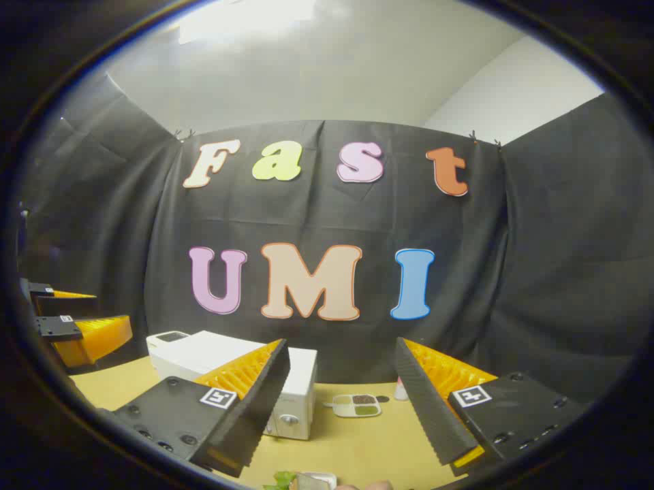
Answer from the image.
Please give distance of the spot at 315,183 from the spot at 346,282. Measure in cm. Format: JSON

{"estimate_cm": 44.6}

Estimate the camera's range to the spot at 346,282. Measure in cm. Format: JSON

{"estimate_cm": 75.8}

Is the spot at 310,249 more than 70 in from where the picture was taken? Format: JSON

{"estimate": false}

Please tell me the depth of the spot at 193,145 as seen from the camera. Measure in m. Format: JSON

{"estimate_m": 0.899}

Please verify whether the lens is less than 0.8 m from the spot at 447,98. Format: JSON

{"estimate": false}

